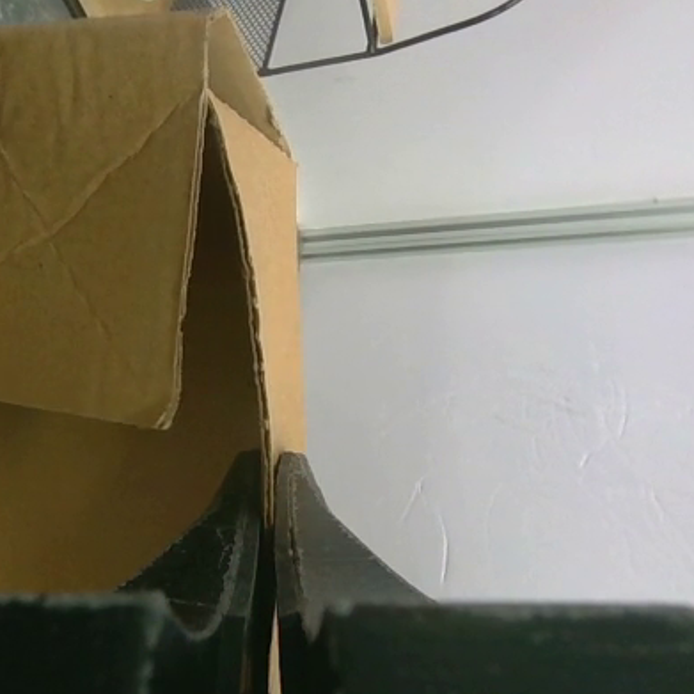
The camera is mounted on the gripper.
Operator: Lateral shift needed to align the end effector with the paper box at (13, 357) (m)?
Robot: left by 0.039 m
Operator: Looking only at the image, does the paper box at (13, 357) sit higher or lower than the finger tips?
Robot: higher
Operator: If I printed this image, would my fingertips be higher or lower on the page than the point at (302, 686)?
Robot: higher
